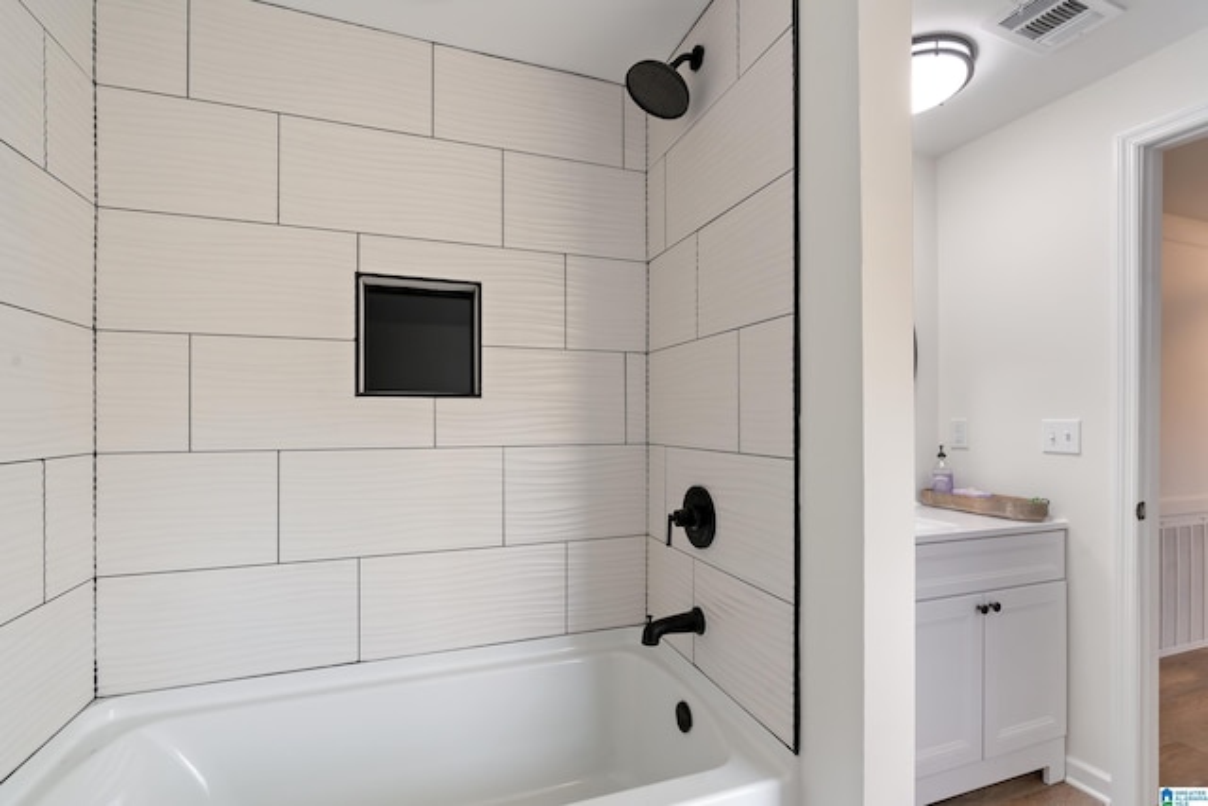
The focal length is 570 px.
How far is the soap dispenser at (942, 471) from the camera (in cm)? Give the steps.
Edge pixels: (943, 445), (940, 493)
Physical span ≈ 19.4 cm
Span in pixels = √((943 - 940)² + (493 - 445)²) = 48 px
Distance = focal length · physical span / span in pixels = 570 · 19.4 / 48 = 230.4 cm
